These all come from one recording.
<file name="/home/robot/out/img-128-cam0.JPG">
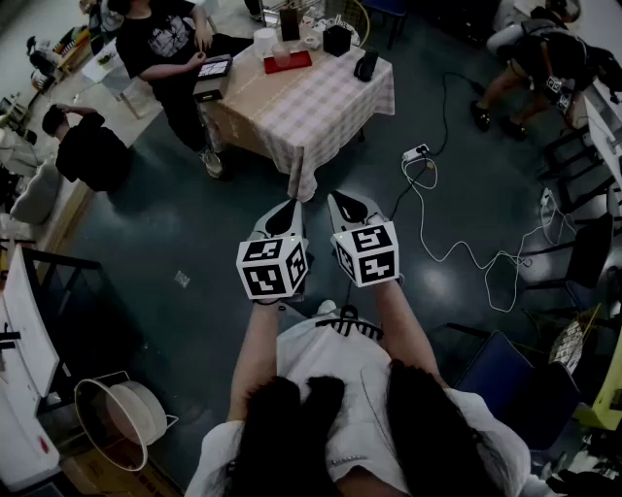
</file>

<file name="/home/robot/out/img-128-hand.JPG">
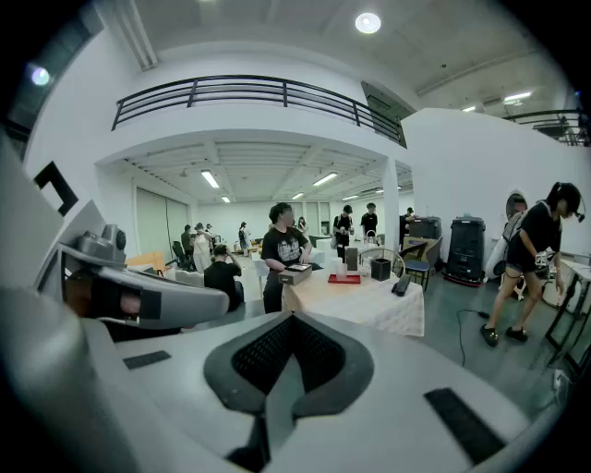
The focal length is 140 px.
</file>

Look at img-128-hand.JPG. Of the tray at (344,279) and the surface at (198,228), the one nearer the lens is the tray at (344,279).
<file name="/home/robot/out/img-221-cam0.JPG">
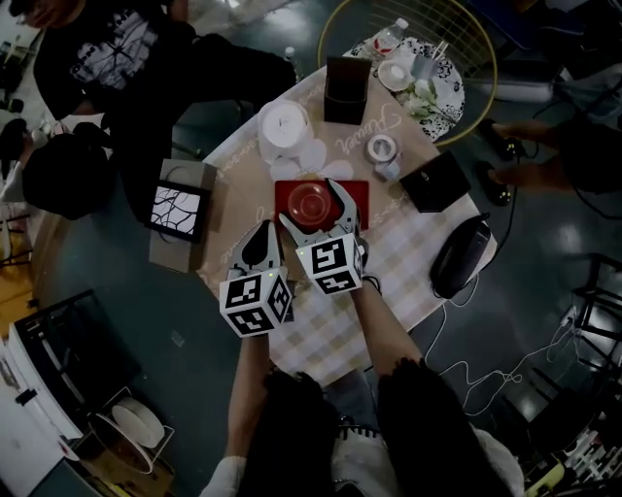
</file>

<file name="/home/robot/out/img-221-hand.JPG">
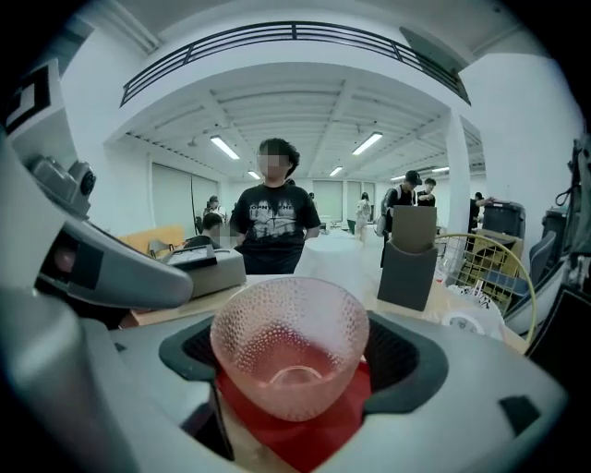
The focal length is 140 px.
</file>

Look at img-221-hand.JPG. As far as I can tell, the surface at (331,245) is 0.20 m from the camera.
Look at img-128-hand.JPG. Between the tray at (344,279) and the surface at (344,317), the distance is 0.35 m.
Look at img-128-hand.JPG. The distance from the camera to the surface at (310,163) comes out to 3.29 m.
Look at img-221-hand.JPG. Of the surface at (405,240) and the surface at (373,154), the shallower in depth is the surface at (405,240).
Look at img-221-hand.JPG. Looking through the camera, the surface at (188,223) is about 3.61 m away.
